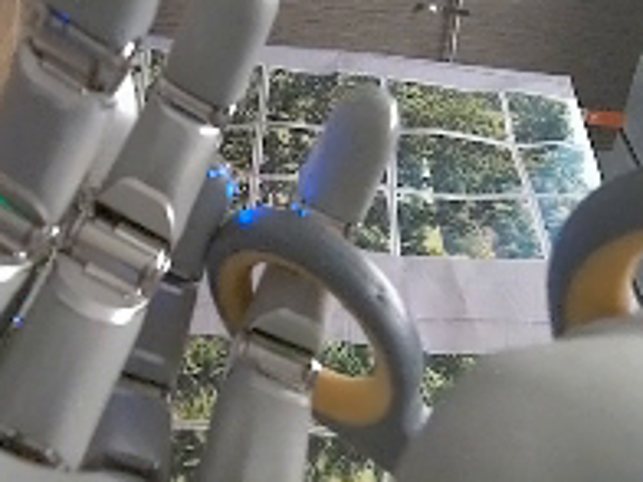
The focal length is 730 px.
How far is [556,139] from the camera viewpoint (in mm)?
1216

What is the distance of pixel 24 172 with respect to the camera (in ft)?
0.310

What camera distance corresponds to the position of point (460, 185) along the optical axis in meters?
1.112

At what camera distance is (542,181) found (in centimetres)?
112.8

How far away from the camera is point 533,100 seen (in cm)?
129.3

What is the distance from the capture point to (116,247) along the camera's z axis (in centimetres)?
10.2

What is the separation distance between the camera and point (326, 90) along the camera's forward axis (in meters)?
1.245

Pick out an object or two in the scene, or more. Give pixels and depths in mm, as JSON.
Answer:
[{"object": "handles", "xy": [300, 326], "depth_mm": 126}]

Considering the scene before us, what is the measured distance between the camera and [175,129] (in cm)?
11.3
